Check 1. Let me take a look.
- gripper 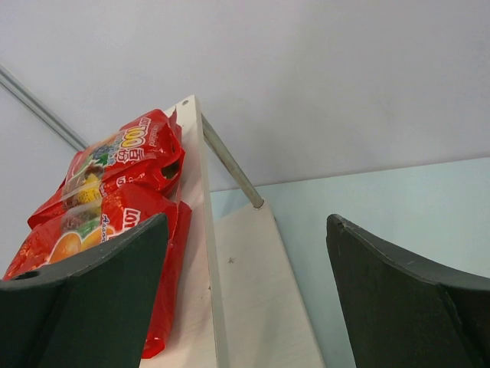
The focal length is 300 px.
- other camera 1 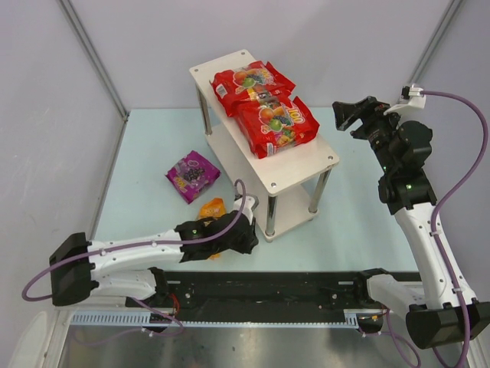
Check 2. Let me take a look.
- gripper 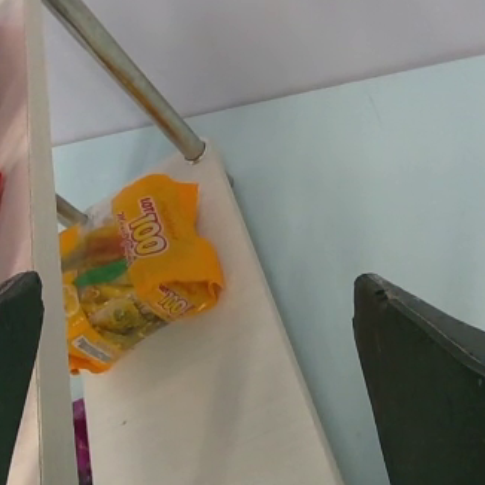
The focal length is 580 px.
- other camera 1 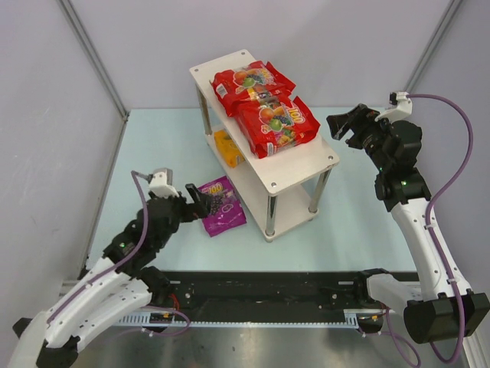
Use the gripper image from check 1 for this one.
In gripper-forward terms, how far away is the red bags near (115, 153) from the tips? 14.1 cm.
